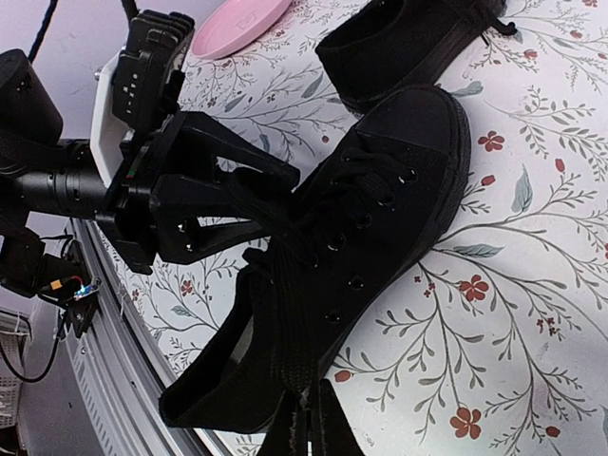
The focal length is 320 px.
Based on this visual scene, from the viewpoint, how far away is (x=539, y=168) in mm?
159

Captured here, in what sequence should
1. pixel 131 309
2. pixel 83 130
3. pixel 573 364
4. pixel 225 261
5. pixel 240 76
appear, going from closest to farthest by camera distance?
pixel 573 364 → pixel 225 261 → pixel 131 309 → pixel 240 76 → pixel 83 130

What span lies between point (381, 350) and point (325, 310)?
0.05 meters

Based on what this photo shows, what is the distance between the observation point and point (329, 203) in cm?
16.7

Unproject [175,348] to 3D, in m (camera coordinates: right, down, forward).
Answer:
(-0.116, 0.108, 0.258)

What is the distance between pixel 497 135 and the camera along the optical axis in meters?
0.18

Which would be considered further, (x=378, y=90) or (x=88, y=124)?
(x=88, y=124)

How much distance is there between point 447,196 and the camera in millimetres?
159

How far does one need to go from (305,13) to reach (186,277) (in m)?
0.35

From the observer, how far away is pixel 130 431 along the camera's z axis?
0.25 metres

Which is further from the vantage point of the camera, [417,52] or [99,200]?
[417,52]

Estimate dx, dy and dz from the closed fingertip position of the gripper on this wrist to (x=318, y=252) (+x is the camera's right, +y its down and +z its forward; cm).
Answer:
(0.5, -4.0, 6.5)

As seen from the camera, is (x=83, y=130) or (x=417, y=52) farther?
(x=83, y=130)

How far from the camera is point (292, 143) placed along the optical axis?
0.27m

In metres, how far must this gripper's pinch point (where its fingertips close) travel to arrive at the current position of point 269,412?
0.08

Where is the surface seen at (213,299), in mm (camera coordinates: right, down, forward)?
(-76, 60, 255)

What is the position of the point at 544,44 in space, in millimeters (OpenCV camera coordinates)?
(188, -143, 178)

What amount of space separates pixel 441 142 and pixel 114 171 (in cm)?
17.6

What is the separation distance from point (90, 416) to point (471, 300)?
1.412ft

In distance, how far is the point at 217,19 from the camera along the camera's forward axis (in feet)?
1.53

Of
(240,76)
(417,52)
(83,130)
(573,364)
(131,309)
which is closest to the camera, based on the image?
(573,364)

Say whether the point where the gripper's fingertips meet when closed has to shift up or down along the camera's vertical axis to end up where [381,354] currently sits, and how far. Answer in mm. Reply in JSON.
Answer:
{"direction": "down", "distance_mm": 21}

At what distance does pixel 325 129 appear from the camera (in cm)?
26.0

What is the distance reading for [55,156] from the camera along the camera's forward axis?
159mm

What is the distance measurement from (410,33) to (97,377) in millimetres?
472

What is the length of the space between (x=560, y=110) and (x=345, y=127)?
6.47 inches

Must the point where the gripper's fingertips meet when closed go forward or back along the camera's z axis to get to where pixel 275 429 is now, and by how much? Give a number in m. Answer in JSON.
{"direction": "back", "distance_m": 0.028}
